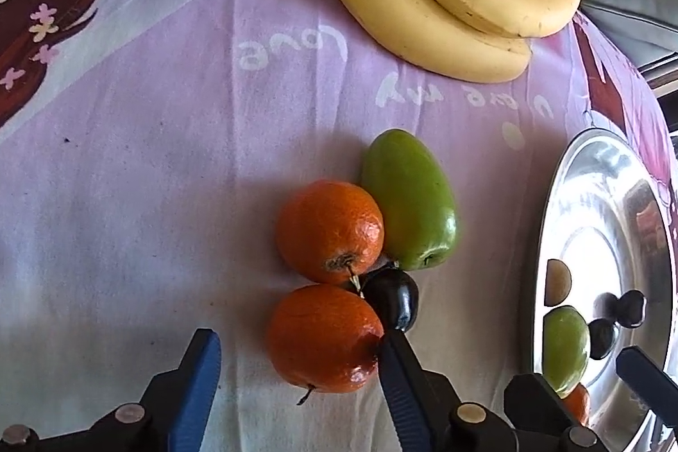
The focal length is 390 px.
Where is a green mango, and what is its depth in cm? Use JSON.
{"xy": [410, 199], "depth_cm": 14.2}
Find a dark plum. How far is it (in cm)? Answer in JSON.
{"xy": [394, 298], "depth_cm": 14.1}
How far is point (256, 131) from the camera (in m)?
0.15
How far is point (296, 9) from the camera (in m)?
0.16
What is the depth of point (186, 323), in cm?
13.3
